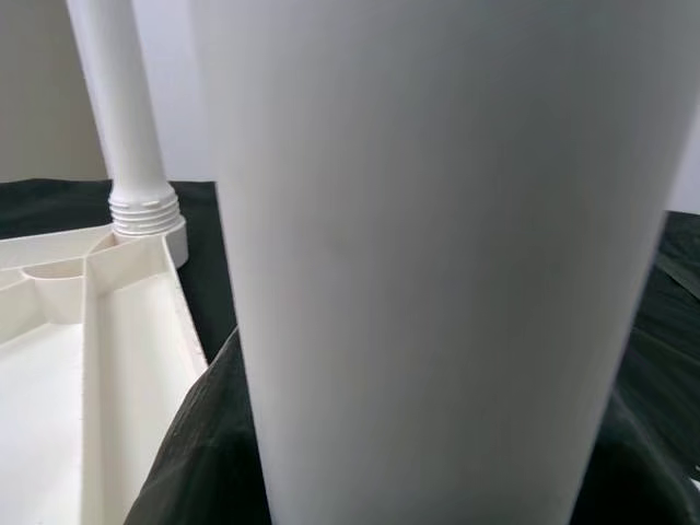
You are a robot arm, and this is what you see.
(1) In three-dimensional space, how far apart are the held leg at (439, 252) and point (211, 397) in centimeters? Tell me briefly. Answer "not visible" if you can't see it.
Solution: The held leg at (439, 252) and point (211, 397) are 3.8cm apart.
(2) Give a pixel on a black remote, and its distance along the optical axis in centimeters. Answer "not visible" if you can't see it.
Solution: not visible
